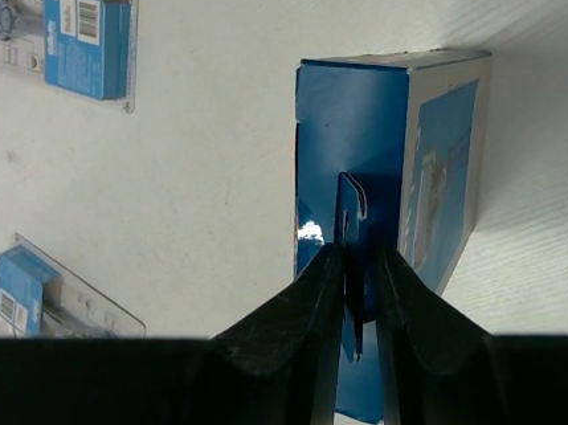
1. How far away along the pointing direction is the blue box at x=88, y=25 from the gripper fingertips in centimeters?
27.3
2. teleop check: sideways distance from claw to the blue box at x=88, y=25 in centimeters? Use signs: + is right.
-21.1
